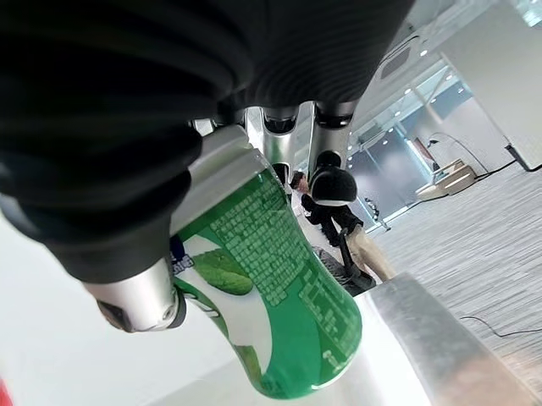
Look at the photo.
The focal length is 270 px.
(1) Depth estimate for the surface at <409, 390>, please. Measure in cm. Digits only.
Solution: 21.8
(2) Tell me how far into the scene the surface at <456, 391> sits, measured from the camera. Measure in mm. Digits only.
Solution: 194
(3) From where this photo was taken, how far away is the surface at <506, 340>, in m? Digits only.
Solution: 1.200
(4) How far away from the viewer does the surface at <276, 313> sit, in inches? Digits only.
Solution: 4.1
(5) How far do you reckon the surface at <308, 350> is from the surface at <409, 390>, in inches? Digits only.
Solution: 7.0
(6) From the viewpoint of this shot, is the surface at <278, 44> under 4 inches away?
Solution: Yep.
